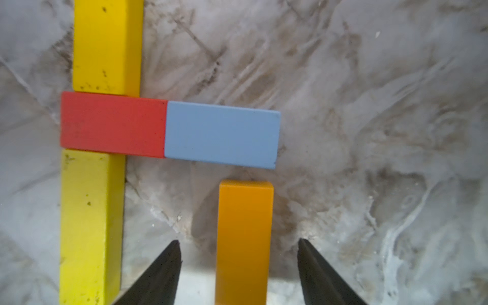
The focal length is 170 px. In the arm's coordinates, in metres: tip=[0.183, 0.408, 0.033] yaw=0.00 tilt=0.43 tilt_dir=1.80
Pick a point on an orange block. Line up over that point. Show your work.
Orange block: pixel (244, 206)
Going straight down, the gripper lands at: (241, 249)
Gap right in the picture ≈ 0.002 m
Gap up in the picture ≈ 0.024 m
Picture right, in the arm's axes = (cos(yaw), sin(yaw)) = (cos(0.00), sin(0.00)) = (1.000, 0.000)
Picture up, in the arm's axes = (-sin(yaw), cos(yaw)) = (0.000, 1.000)
Move = gap right * picture right + gap up * picture up = 0.002 * (1.000, 0.000) + 0.024 * (0.000, 1.000) = (0.002, 0.024) m
New position = tip + move = (0.183, 0.408) + (0.002, 0.024) = (0.185, 0.432) m
Distance to move = sqrt(0.002^2 + 0.024^2) = 0.024 m
Lined up before the move (within 0.02 m)? 0.024 >= 0.02, so no
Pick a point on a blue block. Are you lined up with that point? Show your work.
Blue block: pixel (222, 134)
Going straight down, the gripper lands at: (241, 249)
Gap right in the picture ≈ -0.010 m
Gap up in the picture ≈ 0.059 m
Picture right, in the arm's axes = (cos(yaw), sin(yaw)) = (cos(0.00), sin(0.00)) = (1.000, 0.000)
Picture up, in the arm's axes = (-sin(yaw), cos(yaw)) = (0.000, 1.000)
Move = gap right * picture right + gap up * picture up = -0.010 * (1.000, 0.000) + 0.059 * (0.000, 1.000) = (-0.010, 0.059) m
New position = tip + move = (0.183, 0.408) + (-0.010, 0.059) = (0.173, 0.467) m
Distance to move = sqrt((-0.010)^2 + 0.059^2) = 0.060 m
Lined up (within 0.02 m)? 0.060 >= 0.02, so no
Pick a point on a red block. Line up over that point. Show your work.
Red block: pixel (113, 124)
Going straight down, the gripper lands at: (241, 249)
Gap right in the picture ≈ -0.069 m
Gap up in the picture ≈ 0.064 m
Picture right, in the arm's axes = (cos(yaw), sin(yaw)) = (cos(0.00), sin(0.00)) = (1.000, 0.000)
Picture up, in the arm's axes = (-sin(yaw), cos(yaw)) = (0.000, 1.000)
Move = gap right * picture right + gap up * picture up = -0.069 * (1.000, 0.000) + 0.064 * (0.000, 1.000) = (-0.069, 0.064) m
New position = tip + move = (0.183, 0.408) + (-0.069, 0.064) = (0.114, 0.472) m
Distance to move = sqrt((-0.069)^2 + 0.064^2) = 0.094 m
Lined up before the move (within 0.02 m)? 0.094 >= 0.02, so no
